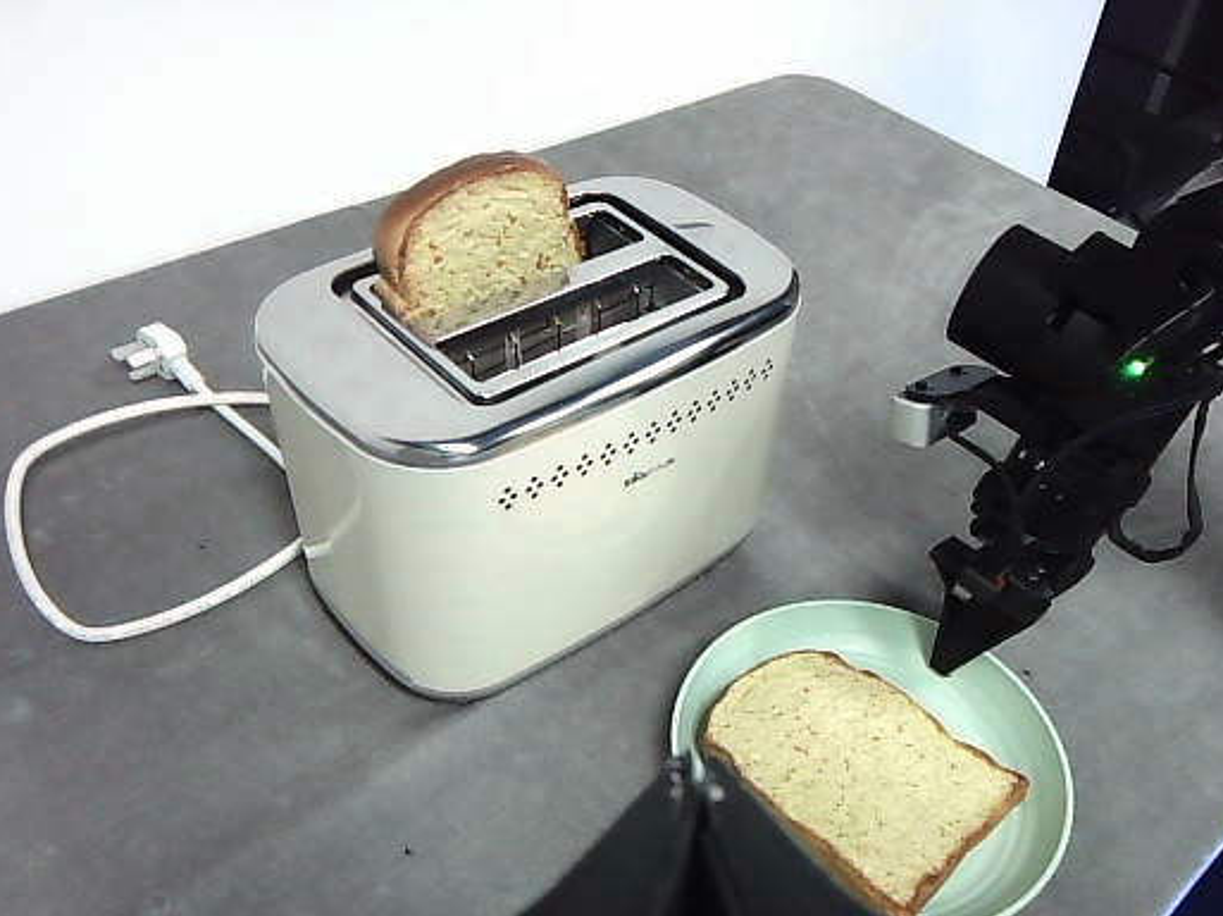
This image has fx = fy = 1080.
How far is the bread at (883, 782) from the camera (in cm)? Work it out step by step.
Real size ≈ 13.8 cm
Edge pixels: (755, 668), (963, 854)
Size in pixels = √((963 − 755)² + (854 − 668)²) = 279 px
Distance = focal length × real size / size in pixels = 1080 × 13.8 / 279 = 53.4 cm
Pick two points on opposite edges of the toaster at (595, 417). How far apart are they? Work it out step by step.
Real size ≈ 25.4 cm
Edge pixels: (297, 513), (788, 356)
Size in pixels = √((788 − 297)² + (513 − 356)²) = 515 px
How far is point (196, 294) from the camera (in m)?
0.790
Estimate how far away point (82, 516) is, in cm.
63.0
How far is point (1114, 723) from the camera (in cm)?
59.1
